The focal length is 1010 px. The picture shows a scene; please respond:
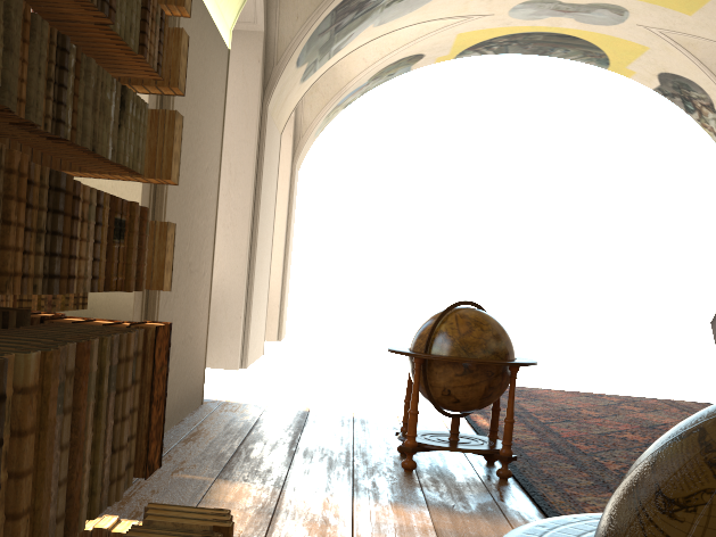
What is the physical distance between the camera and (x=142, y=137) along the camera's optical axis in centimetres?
359

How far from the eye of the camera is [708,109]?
80.4 feet

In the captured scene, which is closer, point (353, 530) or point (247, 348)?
point (353, 530)

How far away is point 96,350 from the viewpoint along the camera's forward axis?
2.95m

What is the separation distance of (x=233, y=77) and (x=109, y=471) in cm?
1302

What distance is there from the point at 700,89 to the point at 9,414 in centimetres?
2356

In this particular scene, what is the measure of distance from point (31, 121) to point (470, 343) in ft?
20.2

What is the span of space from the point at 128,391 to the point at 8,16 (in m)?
1.50

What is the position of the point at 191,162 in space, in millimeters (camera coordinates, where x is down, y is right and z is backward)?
(-991, -1556, -9470)

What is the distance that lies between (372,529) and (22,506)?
13.3 feet

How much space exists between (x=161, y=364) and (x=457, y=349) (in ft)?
15.4

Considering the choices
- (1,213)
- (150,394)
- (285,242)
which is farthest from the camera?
(285,242)

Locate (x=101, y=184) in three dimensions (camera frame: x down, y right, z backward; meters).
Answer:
(-0.65, -1.99, -7.82)

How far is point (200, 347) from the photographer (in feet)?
35.9

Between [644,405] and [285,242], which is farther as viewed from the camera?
[285,242]

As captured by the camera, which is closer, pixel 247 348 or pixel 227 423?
pixel 227 423

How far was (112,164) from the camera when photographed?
3352 mm

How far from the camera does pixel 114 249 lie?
10.2 ft

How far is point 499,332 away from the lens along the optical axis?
8426 mm

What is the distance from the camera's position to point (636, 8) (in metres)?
20.8

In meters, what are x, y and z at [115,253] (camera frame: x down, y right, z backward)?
(-0.05, -0.75, -3.12)

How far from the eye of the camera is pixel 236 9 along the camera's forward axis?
11.3 m

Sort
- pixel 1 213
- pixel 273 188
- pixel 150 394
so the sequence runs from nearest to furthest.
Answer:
pixel 1 213
pixel 150 394
pixel 273 188
